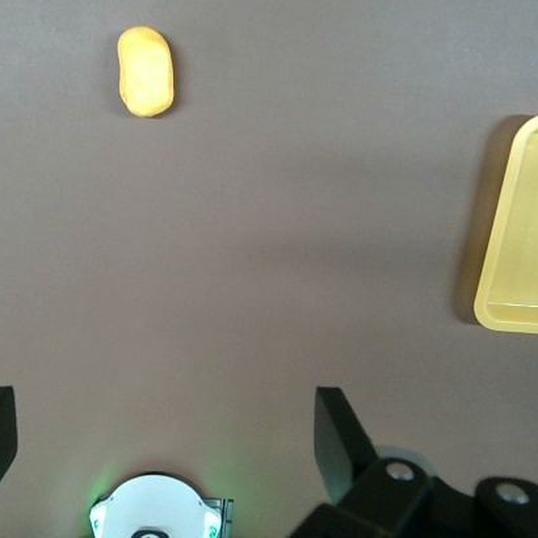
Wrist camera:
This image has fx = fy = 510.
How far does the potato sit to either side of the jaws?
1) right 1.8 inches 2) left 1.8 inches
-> 2
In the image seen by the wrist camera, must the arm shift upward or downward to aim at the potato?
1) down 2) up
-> 2
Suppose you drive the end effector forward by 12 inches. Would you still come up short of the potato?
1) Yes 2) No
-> 1
